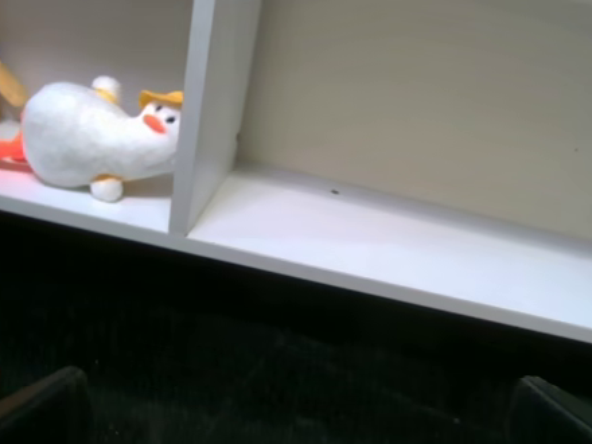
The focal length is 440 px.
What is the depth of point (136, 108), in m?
0.44
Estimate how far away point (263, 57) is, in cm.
43.0
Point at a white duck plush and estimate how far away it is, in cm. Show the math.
Pixel: (94, 133)
Opposite edges: (53, 185), (74, 85)
Apparent size = sqrt((74 - 53)^2 + (185 - 85)^2) = 102 px
Real size: about 7.4 cm
Distance = focal length * real size / apparent size = 440 * 7.4 / 102 = 31.9 cm
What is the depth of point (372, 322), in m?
0.42
